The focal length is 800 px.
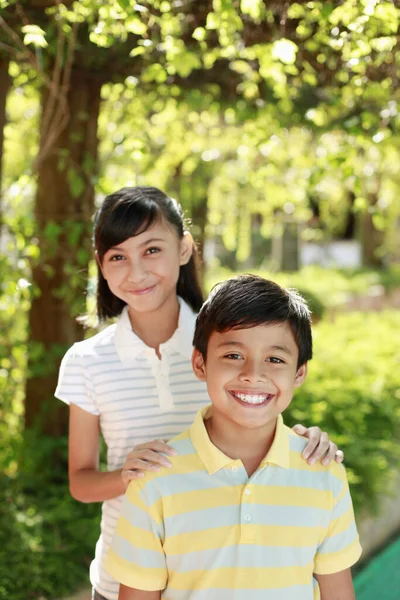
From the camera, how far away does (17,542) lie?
3254 millimetres

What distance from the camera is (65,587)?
305cm

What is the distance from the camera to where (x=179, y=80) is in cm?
400

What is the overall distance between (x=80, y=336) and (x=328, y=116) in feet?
5.92

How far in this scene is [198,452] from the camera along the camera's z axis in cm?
168

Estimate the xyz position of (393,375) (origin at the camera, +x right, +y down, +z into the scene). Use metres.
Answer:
(1.51, 0.59, 6.22)

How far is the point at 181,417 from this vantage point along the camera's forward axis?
2043mm

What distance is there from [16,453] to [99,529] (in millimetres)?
663

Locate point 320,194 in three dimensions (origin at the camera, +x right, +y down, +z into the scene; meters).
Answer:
(0.98, -0.86, 6.47)

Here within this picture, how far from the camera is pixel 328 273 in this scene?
12.7 metres

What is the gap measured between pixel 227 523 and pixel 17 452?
2.42 metres

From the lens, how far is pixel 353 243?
2430 centimetres

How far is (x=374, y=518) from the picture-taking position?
4125mm

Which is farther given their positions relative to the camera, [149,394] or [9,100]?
[9,100]

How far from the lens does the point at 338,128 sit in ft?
14.6

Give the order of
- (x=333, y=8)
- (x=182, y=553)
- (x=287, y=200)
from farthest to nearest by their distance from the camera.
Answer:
(x=287, y=200), (x=333, y=8), (x=182, y=553)

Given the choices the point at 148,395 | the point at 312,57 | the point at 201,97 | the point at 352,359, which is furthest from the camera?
the point at 352,359

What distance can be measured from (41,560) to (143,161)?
212 centimetres

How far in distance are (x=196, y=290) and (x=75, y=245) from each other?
1.72 meters

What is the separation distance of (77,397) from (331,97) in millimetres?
2456

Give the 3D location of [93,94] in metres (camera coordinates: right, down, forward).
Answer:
(-0.53, -1.01, 3.93)

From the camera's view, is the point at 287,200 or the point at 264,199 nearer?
the point at 287,200

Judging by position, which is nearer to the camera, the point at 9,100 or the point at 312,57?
the point at 312,57
